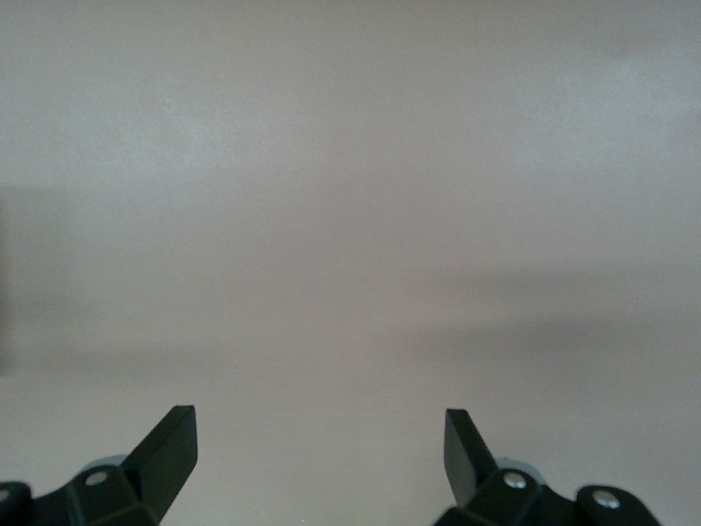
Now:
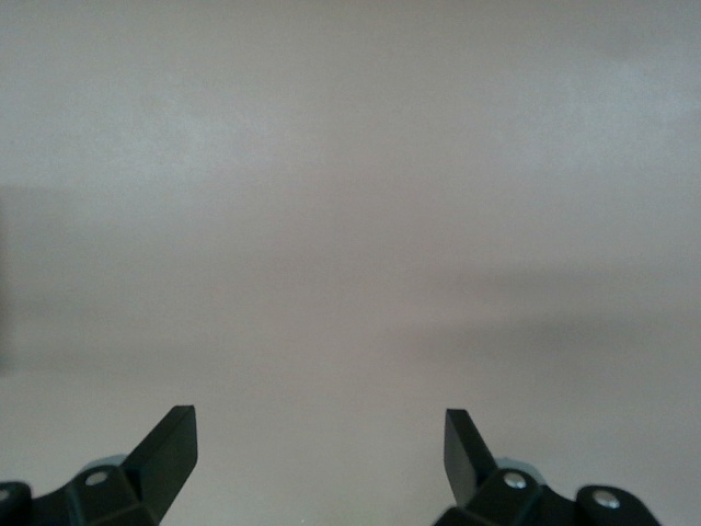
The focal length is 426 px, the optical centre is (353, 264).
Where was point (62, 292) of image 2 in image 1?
[62, 292]
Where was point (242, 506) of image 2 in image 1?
[242, 506]
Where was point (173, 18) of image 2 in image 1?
[173, 18]
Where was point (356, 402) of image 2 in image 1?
[356, 402]
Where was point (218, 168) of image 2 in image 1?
[218, 168]
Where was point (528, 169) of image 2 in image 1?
[528, 169]
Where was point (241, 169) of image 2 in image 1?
[241, 169]
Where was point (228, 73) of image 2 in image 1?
[228, 73]
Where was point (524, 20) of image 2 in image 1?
[523, 20]
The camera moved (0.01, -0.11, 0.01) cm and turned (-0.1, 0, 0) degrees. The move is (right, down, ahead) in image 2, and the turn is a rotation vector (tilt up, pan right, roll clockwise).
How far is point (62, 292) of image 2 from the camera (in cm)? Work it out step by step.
Match in image 1: (62, 292)
Lens distortion: small
With the camera's turn undone = (62, 292) rotated by (0.1, 0, 0) degrees = (62, 291)
Disparity in y = 291 - 292 = -1 px, too small to triangulate
Depth by eye: about 54.8 cm
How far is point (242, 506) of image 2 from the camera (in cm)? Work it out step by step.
Match in image 1: (242, 506)
Lens distortion: small
With the camera's turn undone = (242, 506) rotated by (0.1, 0, 0) degrees = (242, 505)
Disparity in y = 505 - 506 = -1 px, too small to triangulate
Depth by eye: about 57.9 cm
